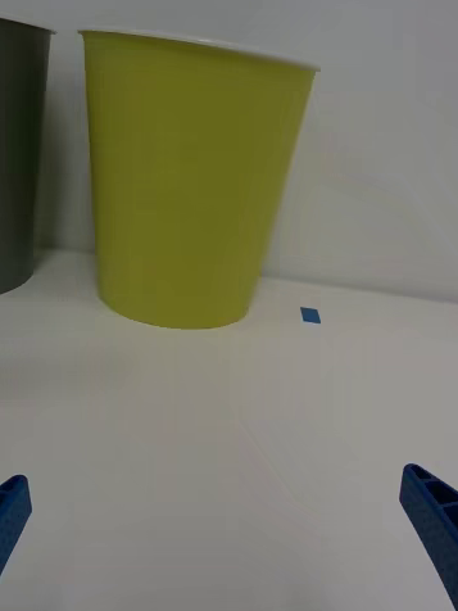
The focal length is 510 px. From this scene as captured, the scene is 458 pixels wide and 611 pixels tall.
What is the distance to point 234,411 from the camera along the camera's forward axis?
1.155 ft

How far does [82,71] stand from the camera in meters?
0.53

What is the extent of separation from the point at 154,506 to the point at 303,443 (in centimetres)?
11.4

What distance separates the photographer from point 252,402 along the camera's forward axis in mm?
366

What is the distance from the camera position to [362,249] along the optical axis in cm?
62.0

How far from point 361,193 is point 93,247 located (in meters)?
0.32

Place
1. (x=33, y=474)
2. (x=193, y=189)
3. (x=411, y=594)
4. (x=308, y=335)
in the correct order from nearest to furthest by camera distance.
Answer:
(x=411, y=594) < (x=33, y=474) < (x=193, y=189) < (x=308, y=335)

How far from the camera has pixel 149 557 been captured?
0.23 m

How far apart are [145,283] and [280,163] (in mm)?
154

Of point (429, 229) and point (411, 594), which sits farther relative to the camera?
point (429, 229)

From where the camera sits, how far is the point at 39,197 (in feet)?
1.92

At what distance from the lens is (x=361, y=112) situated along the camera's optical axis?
1.813 feet

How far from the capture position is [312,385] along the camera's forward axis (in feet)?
1.32

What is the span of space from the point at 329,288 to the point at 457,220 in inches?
6.62

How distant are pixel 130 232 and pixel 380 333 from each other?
0.27 meters

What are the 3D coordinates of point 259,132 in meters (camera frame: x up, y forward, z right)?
(0.133, 0.399, 0.024)

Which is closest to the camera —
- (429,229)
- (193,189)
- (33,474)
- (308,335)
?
(33,474)

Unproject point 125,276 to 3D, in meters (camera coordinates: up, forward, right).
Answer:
(0.025, 0.450, -0.093)

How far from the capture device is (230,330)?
1.550ft

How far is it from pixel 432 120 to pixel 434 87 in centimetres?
3.2

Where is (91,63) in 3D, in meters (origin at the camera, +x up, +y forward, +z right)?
(0.186, 0.395, -0.106)

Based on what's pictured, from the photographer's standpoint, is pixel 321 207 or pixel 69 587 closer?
pixel 69 587

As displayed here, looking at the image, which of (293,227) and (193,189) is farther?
(293,227)
